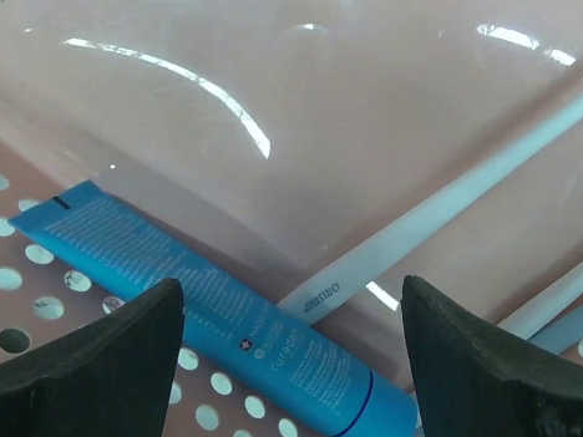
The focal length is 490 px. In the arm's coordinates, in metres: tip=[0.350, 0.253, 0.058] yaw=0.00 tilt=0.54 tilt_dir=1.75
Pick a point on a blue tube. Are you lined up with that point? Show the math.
Blue tube: at (284, 359)
Spot straight below the gripper: (307, 240)
Error right in the image ≈ -0.005 m
Error up in the image ≈ -0.029 m
Image right, in the arm's axes = (cos(yaw), sin(yaw)) = (cos(0.00), sin(0.00)) = (1.000, 0.000)
Image up, in the arm's axes = (-sin(yaw), cos(yaw)) = (0.000, 1.000)
Move = error right * image right + error up * image up = -0.005 * (1.000, 0.000) + (-0.029) * (0.000, 1.000) = (-0.005, -0.029) m
Target = tip + move = (0.350, 0.253) + (-0.005, -0.029) = (0.345, 0.224) m
Length of the move = sqrt((-0.005)^2 + (-0.029)^2) = 0.029 m
Lined up (within 0.02 m)? 0.029 >= 0.02, so no
